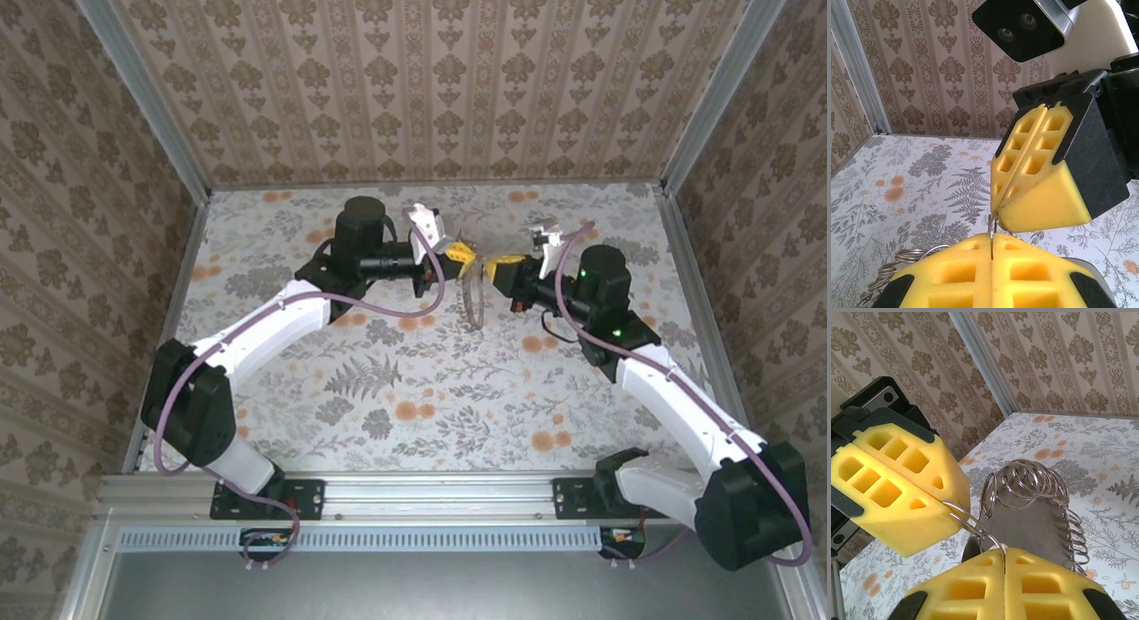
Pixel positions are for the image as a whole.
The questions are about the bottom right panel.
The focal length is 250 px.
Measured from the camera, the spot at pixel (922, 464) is 4.7 inches away.
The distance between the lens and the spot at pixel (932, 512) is 3.9 inches.
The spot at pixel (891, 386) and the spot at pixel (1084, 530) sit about 14.1 inches from each other.
